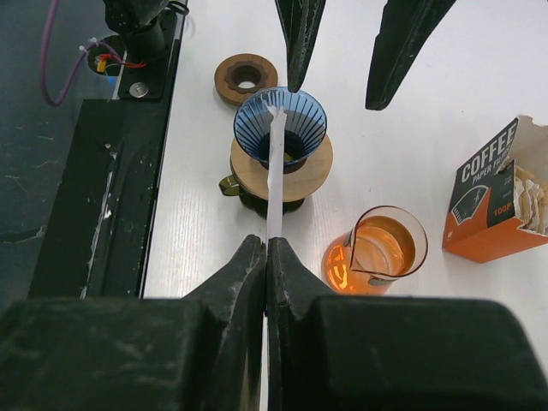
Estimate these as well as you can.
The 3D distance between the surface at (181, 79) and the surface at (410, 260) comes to 443 millimeters.
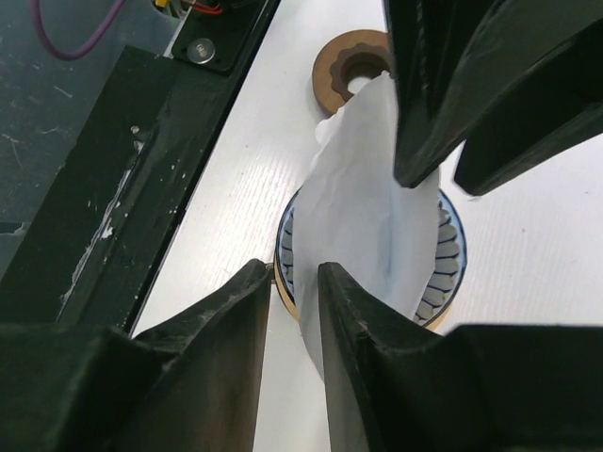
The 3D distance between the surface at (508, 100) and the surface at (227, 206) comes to 270 millimeters.
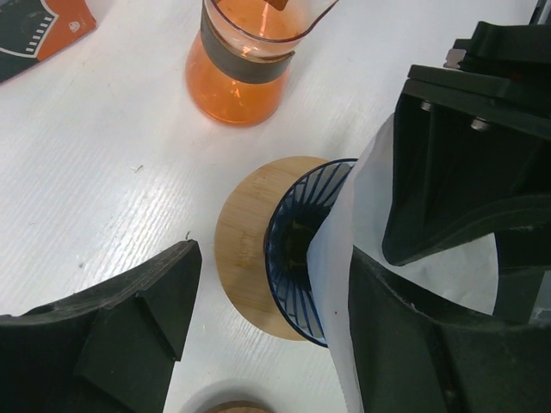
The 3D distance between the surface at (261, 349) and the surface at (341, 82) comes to 271 millimeters.
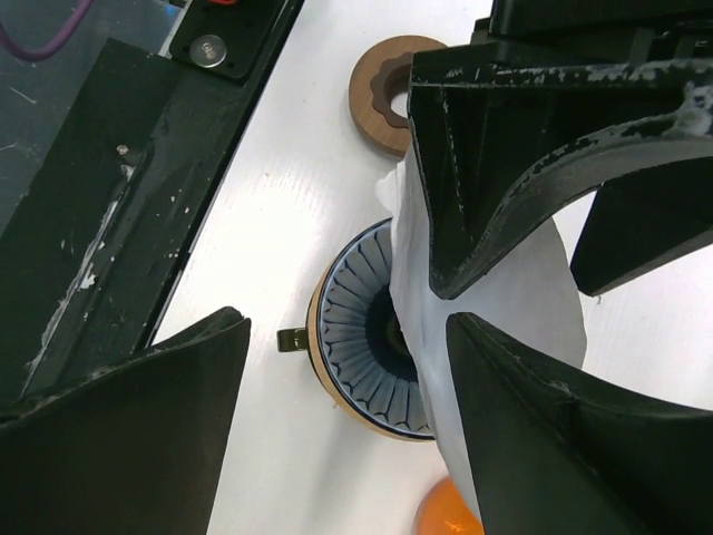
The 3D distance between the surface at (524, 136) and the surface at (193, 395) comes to 104 millimeters.
